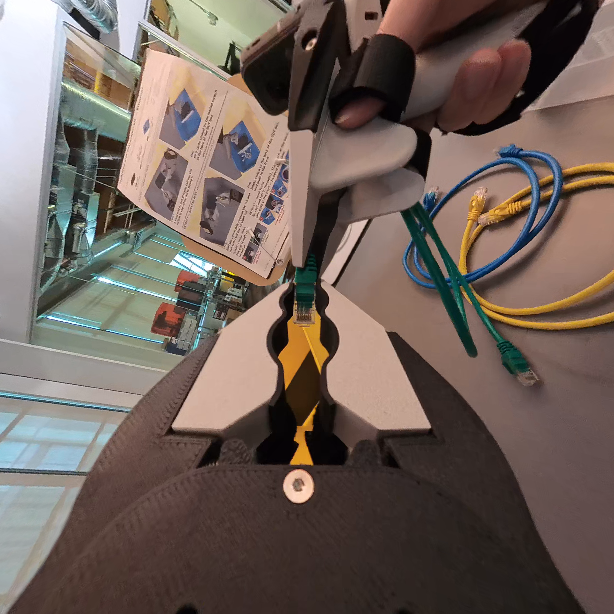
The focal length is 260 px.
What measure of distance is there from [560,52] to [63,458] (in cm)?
356.6

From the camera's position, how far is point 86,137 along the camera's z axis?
11.000 feet

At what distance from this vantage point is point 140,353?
3.28 meters

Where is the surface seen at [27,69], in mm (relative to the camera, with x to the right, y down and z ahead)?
(-2033, -1724, 1873)

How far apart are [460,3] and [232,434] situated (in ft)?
0.60

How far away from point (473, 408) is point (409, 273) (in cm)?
18.6

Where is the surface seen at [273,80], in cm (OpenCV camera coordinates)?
(-2.5, -16.8, 19.1)

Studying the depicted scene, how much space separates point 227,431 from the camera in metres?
0.06

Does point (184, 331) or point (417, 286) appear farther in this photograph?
point (184, 331)

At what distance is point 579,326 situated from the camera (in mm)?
198

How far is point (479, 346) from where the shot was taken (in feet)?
0.87

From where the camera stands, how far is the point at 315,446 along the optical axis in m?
0.38

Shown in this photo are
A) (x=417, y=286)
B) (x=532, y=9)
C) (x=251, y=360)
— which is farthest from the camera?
(x=417, y=286)

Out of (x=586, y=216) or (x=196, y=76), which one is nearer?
(x=586, y=216)

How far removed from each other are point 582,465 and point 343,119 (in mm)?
270

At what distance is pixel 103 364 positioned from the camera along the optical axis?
9.392ft

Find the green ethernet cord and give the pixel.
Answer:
(305,300)

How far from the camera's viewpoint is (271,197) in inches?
19.76
